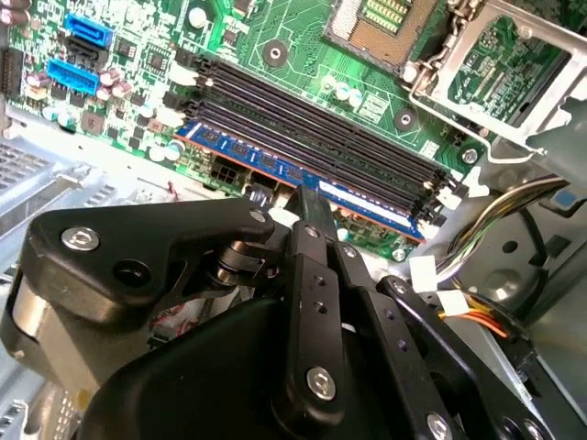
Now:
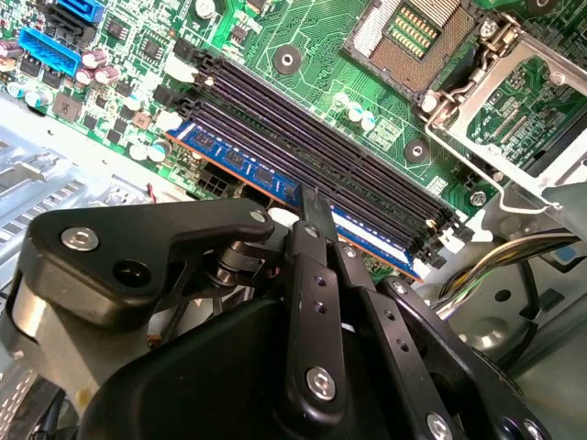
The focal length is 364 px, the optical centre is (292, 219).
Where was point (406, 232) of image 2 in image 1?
[406, 196]
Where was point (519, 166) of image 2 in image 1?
[504, 120]
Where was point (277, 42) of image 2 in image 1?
[264, 39]
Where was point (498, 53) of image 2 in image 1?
[466, 18]
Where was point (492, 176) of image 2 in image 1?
[479, 133]
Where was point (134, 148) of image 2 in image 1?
[152, 151]
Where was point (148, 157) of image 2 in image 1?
[165, 157]
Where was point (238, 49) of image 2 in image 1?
[230, 50]
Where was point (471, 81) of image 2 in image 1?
[445, 47]
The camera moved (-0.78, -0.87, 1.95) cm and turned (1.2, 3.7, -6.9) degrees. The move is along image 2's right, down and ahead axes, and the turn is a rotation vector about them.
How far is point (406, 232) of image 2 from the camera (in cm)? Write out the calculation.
Match in image 1: (406, 196)
Lens distortion: small
With the camera's turn undone = (406, 196) rotated by (-1.2, -3.7, 6.9) degrees = (382, 216)
Disparity in x = 382 - 406 = -24 px
Pixels from centre = 382 - 292 = 90 px
Depth = (focal length * move right - pixels from centre * move ahead) / disparity = (364 * (-0.78) - 90 * 1.95) / (-24) = (-283.92 - 175.5) / (-24) = -459.42 / (-24) = 19.1 cm
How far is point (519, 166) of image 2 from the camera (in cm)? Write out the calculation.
Match in image 1: (504, 120)
Lens distortion: small
With the camera's turn undone = (504, 120) rotated by (-1.2, -3.7, 6.9) degrees = (482, 155)
Disparity in x = 482 - 519 = -37 px
Pixels from centre = 482 - 292 = 190 px
Depth = (focal length * move right - pixels from centre * move ahead) / disparity = (364 * (-0.78) - 190 * 1.95) / (-37) = (-283.92 - 370.5) / (-37) = -654.42 / (-37) = 17.7 cm
